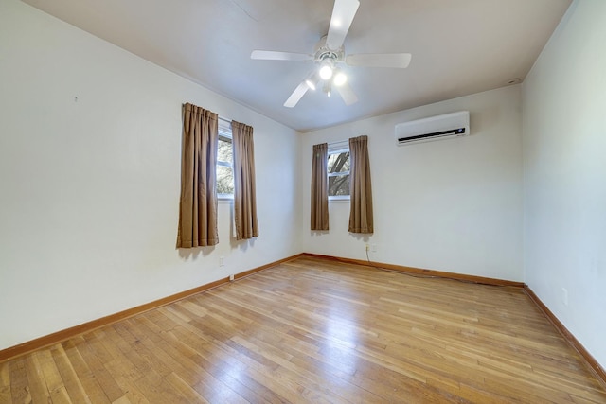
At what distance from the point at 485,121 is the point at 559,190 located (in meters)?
1.45

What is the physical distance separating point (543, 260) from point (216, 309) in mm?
3400

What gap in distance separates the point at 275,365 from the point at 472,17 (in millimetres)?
3015

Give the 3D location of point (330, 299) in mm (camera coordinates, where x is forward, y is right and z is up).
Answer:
(2467, 320, -1118)

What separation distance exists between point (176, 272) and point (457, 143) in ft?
13.4

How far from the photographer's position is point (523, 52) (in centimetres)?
212

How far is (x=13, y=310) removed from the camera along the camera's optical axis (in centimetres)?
155

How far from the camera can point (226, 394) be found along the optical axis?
1229 millimetres

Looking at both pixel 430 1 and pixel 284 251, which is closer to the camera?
pixel 430 1

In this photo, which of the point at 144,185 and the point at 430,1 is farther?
the point at 144,185

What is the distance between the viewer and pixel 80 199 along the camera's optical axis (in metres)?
1.85

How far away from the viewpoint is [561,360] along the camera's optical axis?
4.76 ft

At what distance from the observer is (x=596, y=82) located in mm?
1403

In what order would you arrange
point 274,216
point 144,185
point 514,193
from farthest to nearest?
point 274,216
point 514,193
point 144,185

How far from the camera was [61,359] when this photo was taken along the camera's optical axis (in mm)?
1523

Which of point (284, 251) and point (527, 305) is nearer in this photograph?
point (527, 305)

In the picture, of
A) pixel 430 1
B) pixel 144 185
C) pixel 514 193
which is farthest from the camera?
pixel 514 193

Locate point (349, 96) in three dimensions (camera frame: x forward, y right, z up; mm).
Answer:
(2215, 483, 1092)

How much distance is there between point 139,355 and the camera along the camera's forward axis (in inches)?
61.2

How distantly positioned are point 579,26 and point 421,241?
260cm

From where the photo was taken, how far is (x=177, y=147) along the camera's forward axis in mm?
2496

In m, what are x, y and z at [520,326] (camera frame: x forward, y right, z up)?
(1.87, 1.88, -1.08)

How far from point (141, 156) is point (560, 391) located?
11.9 ft
